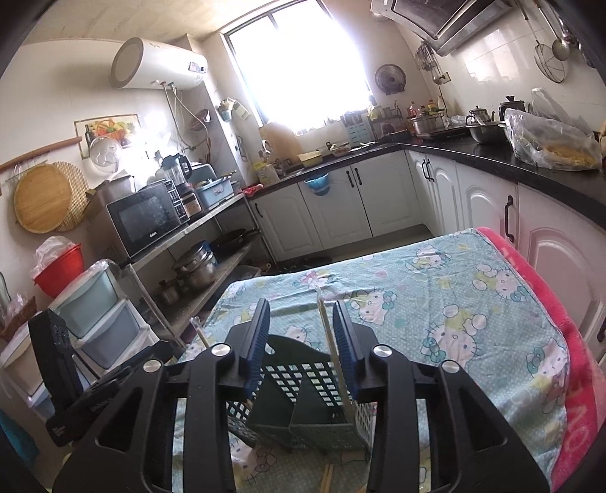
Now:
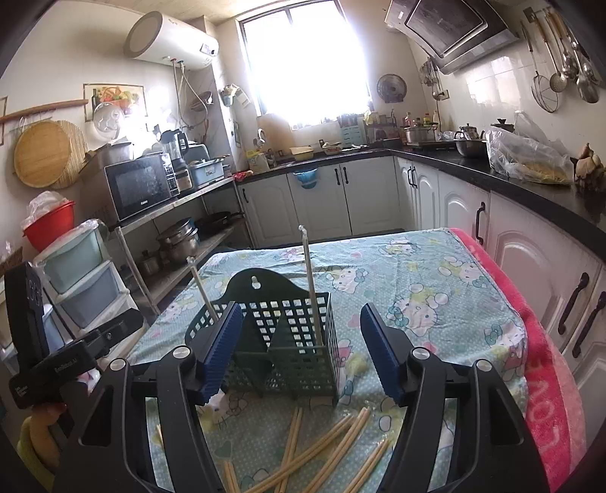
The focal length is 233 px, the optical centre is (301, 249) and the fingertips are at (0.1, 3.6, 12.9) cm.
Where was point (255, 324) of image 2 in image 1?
[275, 384]
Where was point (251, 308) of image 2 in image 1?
[269, 371]
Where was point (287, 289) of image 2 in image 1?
[305, 354]
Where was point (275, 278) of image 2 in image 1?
[290, 345]
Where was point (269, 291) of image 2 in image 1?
[285, 356]
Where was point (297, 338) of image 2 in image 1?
[324, 394]
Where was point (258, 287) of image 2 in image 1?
[273, 353]
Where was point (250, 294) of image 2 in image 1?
[266, 358]
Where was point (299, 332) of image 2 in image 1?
[324, 389]
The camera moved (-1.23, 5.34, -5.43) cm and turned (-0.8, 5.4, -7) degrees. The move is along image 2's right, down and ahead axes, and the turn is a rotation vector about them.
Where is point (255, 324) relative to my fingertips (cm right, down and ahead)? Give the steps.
In image 1: (275, 384)
Lens distortion: too large to triangulate
Depth by eye ≈ 29.8 cm
Right of the camera ≈ -6.2 cm
Down from the camera ≈ 10.0 cm
From the fingertips = (right, down, depth) - fingertips = (-6.2, 10.0, 29.8) - (0.1, 3.6, 12.9) = (-6.3, 6.4, 16.9) cm
Would the fingertips close on that exact spot? no
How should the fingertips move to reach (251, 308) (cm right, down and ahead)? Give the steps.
In image 1: (269, 371)
Lens distortion: too large to triangulate
Depth by eye ≈ 29.5 cm
Right of the camera ≈ -6.5 cm
Down from the camera ≈ 7.8 cm
From the fingertips = (right, down, depth) - fingertips = (-6.5, 7.8, 29.5) - (0.1, 3.6, 12.9) = (-6.6, 4.2, 16.6) cm
Would the fingertips close on that exact spot? no
